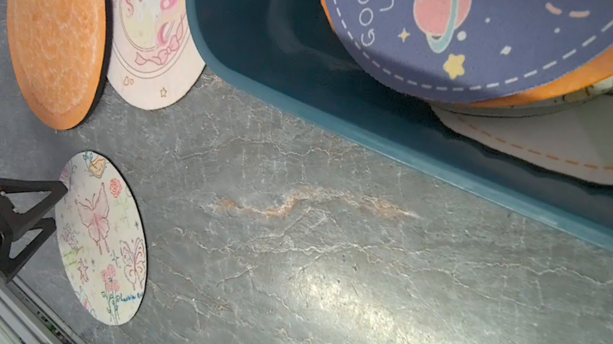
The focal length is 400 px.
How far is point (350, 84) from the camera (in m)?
0.240
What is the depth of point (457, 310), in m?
0.236
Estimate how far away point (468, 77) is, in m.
0.192
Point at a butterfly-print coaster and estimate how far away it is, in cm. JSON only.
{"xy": [103, 249], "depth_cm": 43.7}
